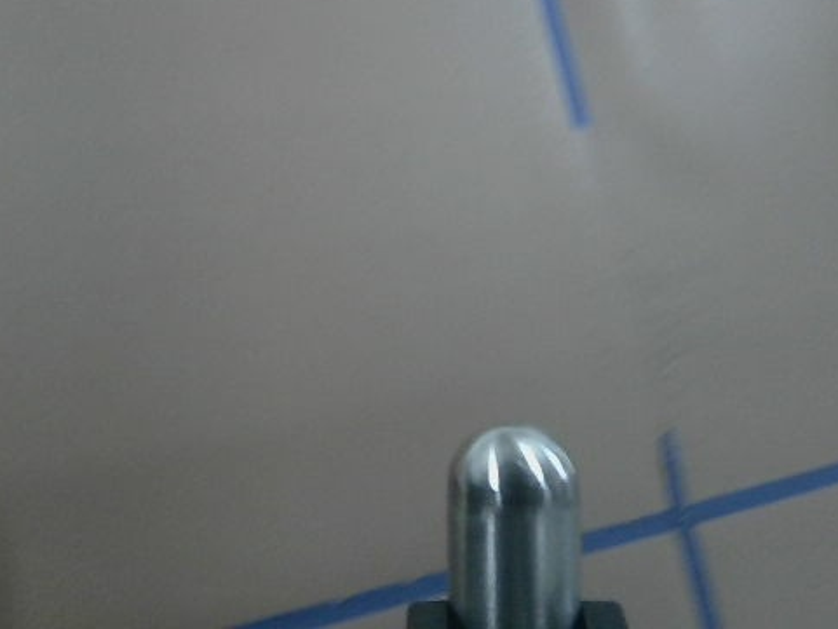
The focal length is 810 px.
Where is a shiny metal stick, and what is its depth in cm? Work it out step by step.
Pixel: (514, 485)
Edge pixels: (450, 527), (577, 527)
Size in pixels = 577 - 450 = 127 px
True size ≈ 2.4 cm
Depth = focal length × true size / size in pixels = 810 × 2.4 / 127 = 15.3 cm
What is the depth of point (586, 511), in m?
0.384
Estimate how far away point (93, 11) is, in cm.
42.0
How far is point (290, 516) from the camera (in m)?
0.361
